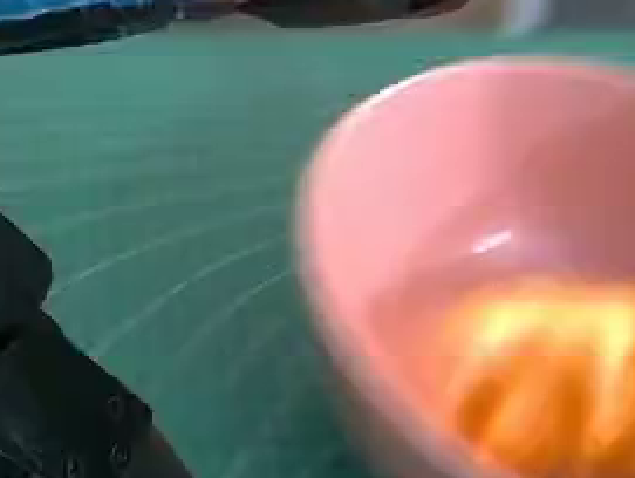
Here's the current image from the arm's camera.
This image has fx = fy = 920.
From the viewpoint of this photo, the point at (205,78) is 46.5 cm away.
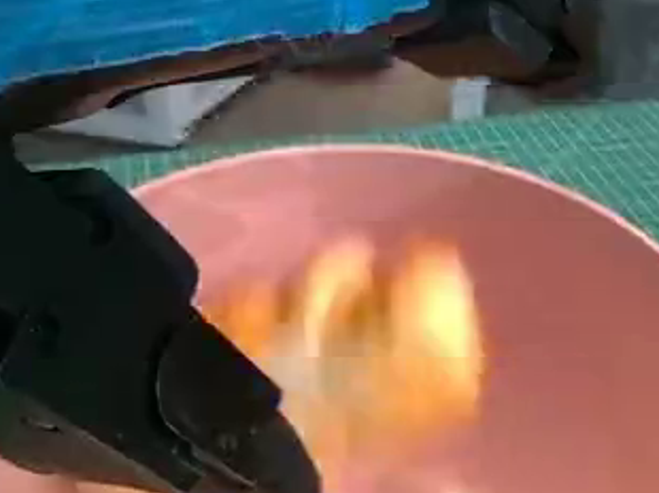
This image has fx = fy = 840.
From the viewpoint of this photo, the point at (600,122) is 48.2 cm away.
